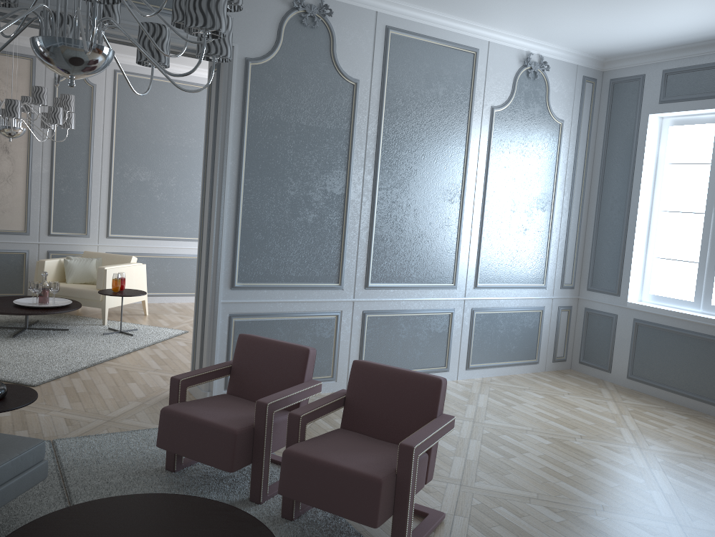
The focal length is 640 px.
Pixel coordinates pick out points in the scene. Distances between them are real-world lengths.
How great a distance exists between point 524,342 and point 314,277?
2.14m

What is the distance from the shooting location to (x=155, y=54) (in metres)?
2.25

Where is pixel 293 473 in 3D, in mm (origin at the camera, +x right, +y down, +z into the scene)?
(-250, 799, 2492)

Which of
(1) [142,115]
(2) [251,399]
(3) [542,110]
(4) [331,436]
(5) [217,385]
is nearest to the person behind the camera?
(4) [331,436]

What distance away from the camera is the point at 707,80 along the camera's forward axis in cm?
475

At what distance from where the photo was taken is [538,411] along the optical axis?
14.7 ft

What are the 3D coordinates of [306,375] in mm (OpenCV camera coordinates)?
(-249, 518, 3093)

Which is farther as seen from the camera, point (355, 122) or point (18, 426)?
point (355, 122)

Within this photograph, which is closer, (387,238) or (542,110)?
(387,238)

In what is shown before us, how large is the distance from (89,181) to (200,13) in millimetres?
5723

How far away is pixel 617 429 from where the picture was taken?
421cm

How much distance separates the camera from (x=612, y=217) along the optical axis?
5.45 m

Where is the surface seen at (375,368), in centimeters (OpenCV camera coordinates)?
(8, 45, 289)

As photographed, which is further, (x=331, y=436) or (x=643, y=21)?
(x=643, y=21)

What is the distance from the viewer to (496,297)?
5216mm

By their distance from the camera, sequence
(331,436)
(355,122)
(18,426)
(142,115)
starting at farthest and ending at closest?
(142,115), (355,122), (18,426), (331,436)

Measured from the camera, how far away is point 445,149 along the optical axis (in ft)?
15.6

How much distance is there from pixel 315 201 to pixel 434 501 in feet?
6.88

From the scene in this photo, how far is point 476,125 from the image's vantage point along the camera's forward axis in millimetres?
4892

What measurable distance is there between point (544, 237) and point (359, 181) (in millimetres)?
1904

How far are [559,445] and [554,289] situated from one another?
2.01 meters

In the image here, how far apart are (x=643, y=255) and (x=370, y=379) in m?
3.46

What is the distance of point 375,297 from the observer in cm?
461
